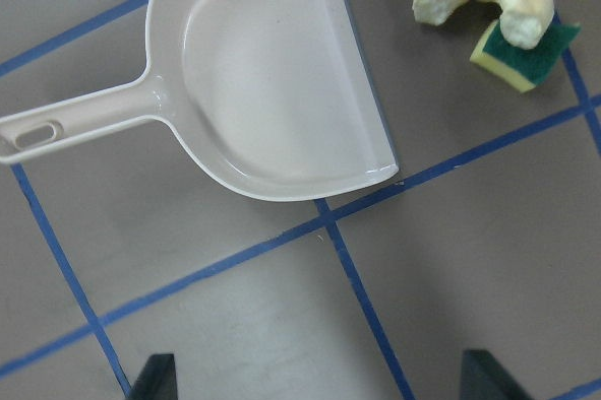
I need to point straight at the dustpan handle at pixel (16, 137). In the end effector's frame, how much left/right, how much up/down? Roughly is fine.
21 centimeters to the left, 7 centimeters up.
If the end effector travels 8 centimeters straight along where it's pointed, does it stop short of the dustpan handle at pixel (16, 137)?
Yes.
